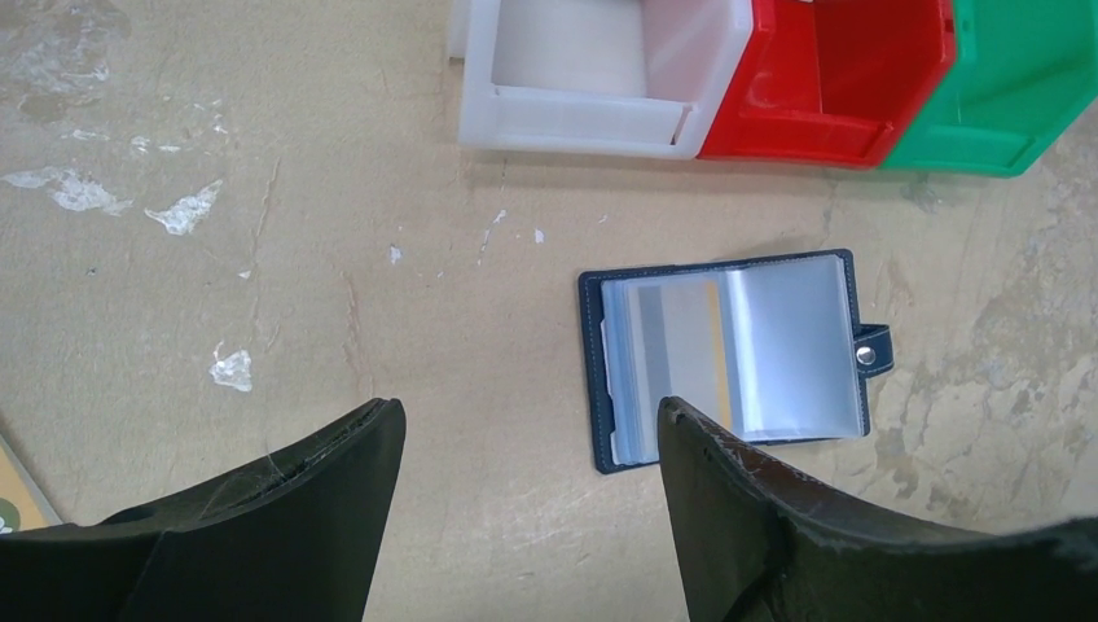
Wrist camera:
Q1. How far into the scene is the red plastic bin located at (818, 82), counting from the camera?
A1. Around 343 mm.

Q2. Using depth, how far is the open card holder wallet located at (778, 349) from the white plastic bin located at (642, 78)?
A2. ~164 mm

